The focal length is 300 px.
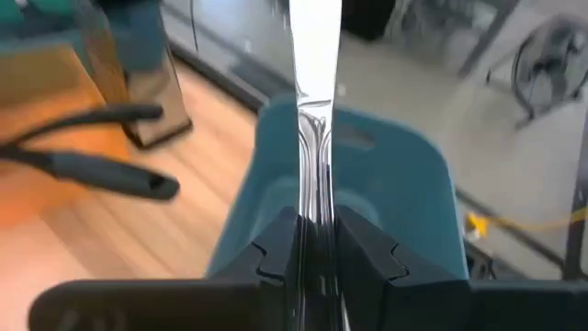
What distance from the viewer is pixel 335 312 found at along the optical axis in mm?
90

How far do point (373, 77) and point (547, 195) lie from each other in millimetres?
1264

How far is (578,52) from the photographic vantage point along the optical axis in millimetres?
1770

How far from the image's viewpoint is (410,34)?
2.501 metres

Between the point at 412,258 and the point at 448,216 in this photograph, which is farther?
the point at 448,216

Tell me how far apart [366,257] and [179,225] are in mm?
293

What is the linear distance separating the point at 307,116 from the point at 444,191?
196mm

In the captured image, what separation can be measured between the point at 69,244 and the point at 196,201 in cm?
12.8

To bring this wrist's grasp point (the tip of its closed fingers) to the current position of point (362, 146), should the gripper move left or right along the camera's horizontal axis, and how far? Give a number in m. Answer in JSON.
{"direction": "right", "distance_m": 0.066}

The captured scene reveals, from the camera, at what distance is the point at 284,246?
71mm

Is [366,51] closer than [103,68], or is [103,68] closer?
[103,68]

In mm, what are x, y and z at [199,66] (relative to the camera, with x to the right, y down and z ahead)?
(-155, -170, 502)

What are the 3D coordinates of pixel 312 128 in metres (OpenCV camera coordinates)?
(0.008, -0.015, 0.114)

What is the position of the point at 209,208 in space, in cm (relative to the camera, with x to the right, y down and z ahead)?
(-9.5, 4.7, 34.5)

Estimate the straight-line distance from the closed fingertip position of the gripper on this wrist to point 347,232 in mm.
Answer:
25

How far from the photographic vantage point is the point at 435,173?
27.5 centimetres

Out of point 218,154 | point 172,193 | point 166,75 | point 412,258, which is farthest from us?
point 218,154

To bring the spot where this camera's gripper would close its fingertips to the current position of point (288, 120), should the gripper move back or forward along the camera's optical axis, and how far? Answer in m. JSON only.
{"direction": "forward", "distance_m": 0.196}

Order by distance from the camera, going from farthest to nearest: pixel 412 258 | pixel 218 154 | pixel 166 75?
pixel 218 154, pixel 166 75, pixel 412 258

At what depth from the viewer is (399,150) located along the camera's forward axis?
12.01 inches

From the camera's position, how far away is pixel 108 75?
313 millimetres

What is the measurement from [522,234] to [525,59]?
123.3 cm

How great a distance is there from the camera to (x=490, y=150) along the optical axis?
6.075 ft

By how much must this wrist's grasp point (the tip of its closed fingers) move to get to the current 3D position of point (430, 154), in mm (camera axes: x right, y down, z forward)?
(121, -31, 172)

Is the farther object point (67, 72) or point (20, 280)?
point (67, 72)

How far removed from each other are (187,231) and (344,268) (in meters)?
0.270

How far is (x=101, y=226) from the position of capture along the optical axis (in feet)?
1.017
